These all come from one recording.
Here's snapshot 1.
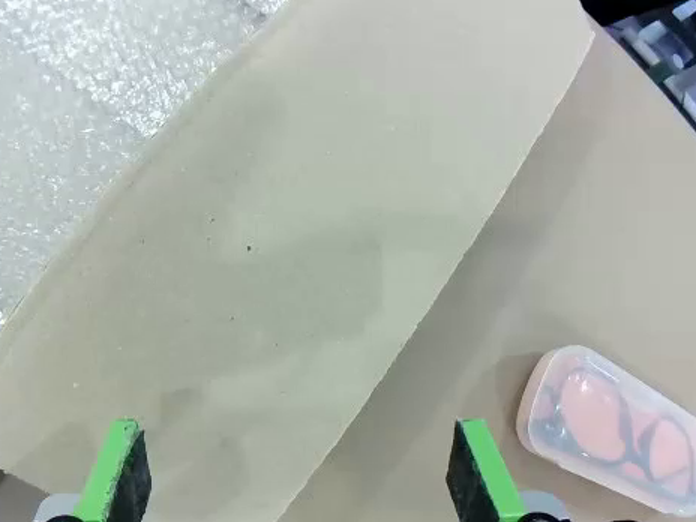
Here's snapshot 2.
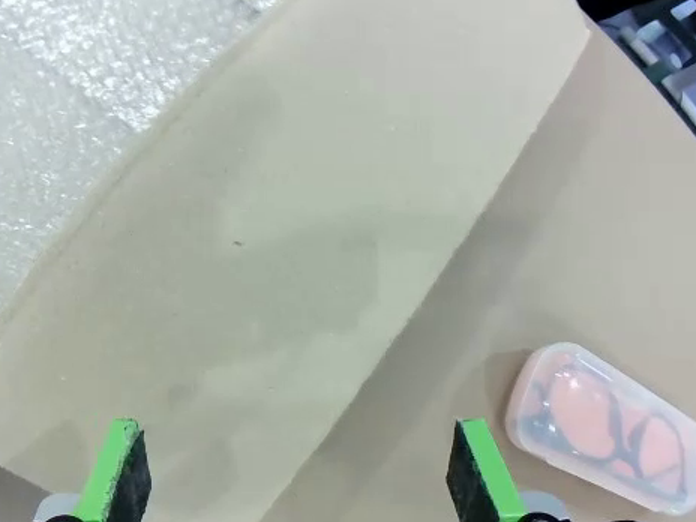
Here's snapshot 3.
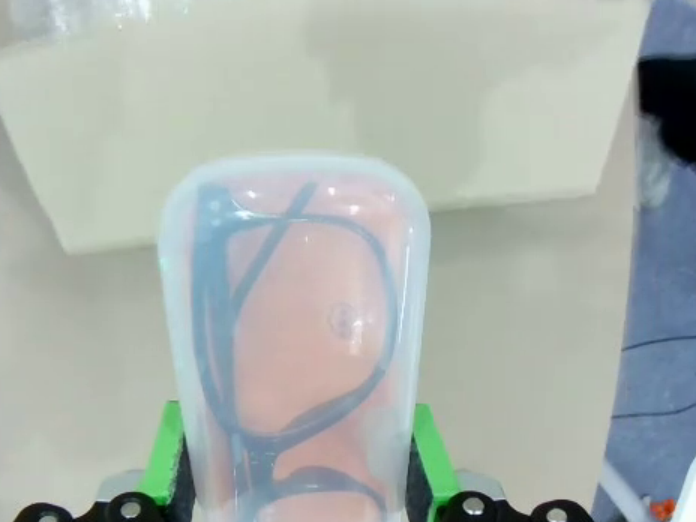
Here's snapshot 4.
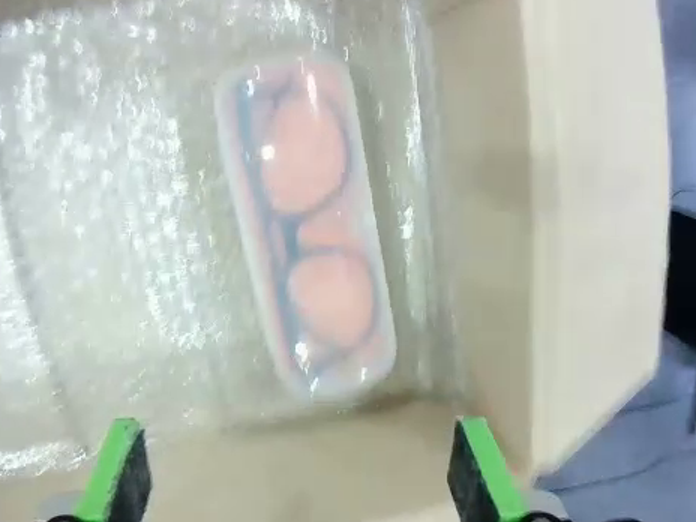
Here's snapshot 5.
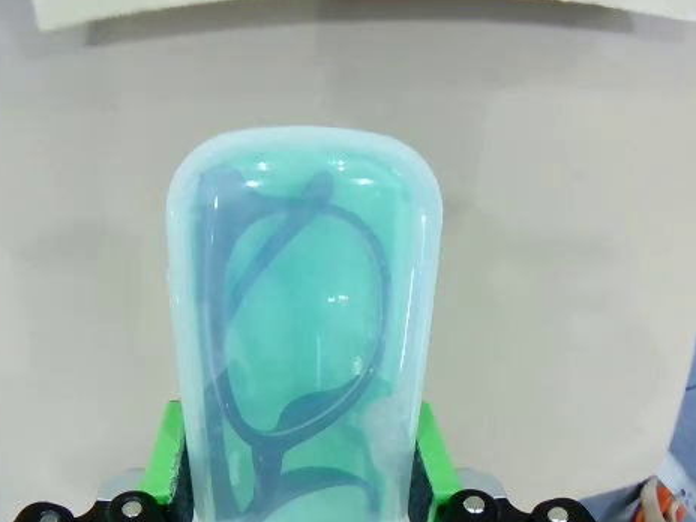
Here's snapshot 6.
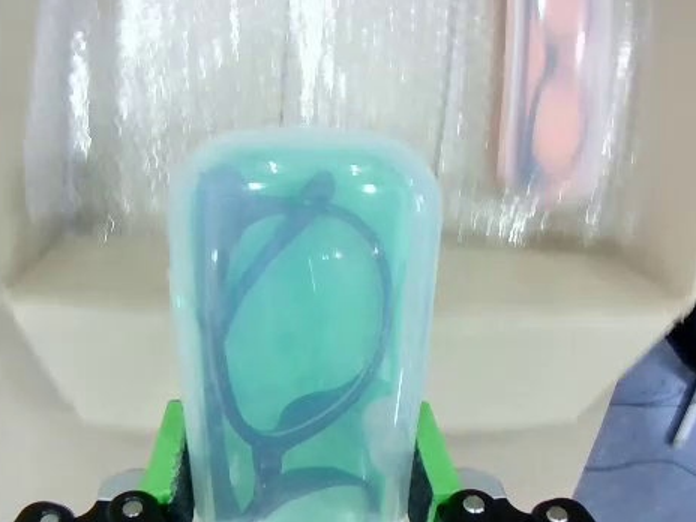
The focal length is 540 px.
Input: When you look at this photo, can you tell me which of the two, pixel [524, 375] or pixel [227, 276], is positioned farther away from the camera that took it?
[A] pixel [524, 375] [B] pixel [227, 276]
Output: [A]
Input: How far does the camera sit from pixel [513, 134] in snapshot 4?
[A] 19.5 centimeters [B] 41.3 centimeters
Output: [A]
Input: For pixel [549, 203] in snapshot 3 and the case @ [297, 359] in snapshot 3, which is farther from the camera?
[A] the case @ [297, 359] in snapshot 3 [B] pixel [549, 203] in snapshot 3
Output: [B]
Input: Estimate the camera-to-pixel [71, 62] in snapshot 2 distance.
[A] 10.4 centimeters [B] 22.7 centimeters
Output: [B]
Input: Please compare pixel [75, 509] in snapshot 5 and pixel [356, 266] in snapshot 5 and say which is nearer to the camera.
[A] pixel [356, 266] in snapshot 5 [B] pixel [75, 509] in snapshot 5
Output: [A]
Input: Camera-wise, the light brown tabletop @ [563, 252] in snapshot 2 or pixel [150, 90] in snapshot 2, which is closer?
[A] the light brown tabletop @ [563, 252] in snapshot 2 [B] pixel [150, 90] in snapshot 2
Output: [B]
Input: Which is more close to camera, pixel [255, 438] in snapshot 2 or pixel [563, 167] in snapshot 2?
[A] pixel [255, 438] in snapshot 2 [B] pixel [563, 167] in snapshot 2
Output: [A]
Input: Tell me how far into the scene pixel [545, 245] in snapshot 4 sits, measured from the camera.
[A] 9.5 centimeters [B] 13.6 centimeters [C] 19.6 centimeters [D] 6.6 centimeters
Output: [C]
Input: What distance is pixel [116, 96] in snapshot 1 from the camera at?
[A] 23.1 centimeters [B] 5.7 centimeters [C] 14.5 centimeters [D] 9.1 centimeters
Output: [A]
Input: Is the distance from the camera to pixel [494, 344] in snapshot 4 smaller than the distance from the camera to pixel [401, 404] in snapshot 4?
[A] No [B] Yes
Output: [B]
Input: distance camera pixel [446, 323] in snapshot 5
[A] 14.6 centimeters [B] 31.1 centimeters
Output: [B]
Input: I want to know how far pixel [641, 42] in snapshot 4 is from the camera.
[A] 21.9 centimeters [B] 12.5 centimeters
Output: [A]
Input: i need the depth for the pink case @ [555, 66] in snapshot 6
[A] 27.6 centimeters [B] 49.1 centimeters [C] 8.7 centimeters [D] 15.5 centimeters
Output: [A]
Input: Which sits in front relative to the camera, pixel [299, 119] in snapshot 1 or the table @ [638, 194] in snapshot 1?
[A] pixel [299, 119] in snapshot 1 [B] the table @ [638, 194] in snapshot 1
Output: [A]
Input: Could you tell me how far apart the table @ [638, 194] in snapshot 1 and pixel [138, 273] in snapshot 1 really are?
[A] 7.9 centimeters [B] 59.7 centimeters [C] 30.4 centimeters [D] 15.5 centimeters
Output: [C]
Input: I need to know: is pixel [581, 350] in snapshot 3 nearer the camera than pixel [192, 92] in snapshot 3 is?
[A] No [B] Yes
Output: [A]
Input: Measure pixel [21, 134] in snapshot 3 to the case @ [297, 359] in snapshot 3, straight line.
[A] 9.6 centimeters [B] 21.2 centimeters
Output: [B]
